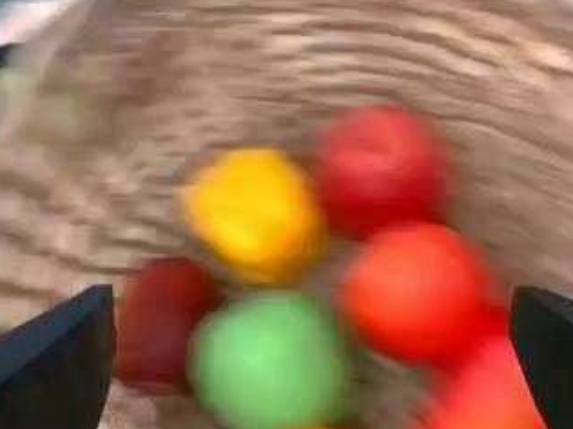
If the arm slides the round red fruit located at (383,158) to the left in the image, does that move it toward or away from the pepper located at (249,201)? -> toward
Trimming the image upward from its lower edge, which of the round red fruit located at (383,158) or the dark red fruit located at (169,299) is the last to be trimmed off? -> the round red fruit
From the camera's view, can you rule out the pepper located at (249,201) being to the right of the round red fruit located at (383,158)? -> yes
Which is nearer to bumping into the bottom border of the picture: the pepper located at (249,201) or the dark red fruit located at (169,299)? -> the dark red fruit
